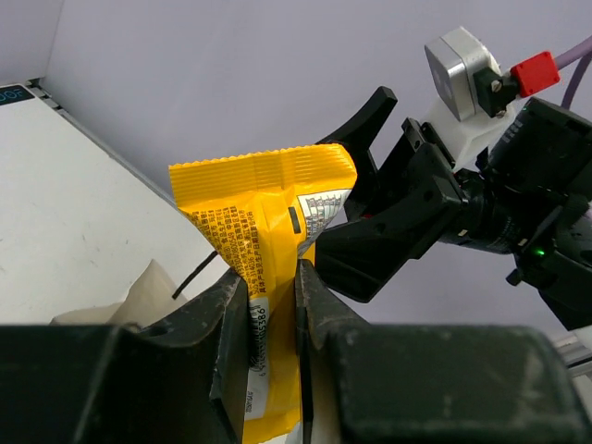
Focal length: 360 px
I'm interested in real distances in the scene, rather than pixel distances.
> Estimate the distance that separates pixel (562, 126) and pixel (148, 139).
Looks like 62.7 centimetres.
> farther from camera: pixel (573, 316) than pixel (562, 126)? (yes/no)
Yes.
> depth from camera for pixel (264, 216)
The camera is 12.1 centimetres from pixel (264, 216).
> please estimate depth for pixel (125, 123)
It's about 66.9 centimetres away.
> I want to know how far pixel (25, 363) is from the camera.
Looks like 3.2 centimetres.
> Checking: how far is pixel (18, 275) from my camera right now?
The depth is 44.0 centimetres.
